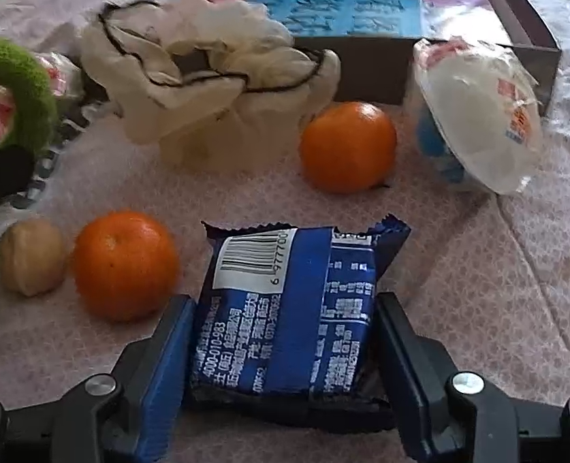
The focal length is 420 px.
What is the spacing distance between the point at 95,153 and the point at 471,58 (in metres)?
0.18

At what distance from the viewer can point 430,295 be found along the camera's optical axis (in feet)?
0.42

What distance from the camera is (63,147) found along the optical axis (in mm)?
211

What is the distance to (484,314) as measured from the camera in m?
0.12

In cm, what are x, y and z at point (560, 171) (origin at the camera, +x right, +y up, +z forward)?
(12.1, 2.4, 15.4)

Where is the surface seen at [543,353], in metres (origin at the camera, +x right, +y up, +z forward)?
(0.080, -0.040, 0.109)

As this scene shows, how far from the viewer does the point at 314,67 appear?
166 mm

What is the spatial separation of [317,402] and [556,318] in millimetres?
84

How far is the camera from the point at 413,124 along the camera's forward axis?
144 mm

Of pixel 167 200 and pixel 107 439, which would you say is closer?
pixel 107 439

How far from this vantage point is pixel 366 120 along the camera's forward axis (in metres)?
0.15

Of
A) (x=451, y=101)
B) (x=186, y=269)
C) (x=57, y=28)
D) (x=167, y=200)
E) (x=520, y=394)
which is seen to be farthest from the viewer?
(x=57, y=28)

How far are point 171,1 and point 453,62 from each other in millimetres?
131

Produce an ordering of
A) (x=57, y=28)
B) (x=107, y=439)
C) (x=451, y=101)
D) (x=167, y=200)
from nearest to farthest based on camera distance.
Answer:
(x=107, y=439) → (x=451, y=101) → (x=167, y=200) → (x=57, y=28)

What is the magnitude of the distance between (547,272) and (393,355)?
3.04 inches

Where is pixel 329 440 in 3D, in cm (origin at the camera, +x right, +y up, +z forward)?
(1.2, -5.8, 10.5)

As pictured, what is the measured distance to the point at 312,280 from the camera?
0.359ft

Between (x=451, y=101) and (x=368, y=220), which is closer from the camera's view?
(x=451, y=101)

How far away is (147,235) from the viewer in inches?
5.46

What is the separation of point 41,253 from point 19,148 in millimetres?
43

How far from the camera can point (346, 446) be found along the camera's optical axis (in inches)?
4.05

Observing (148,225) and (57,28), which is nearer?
(148,225)
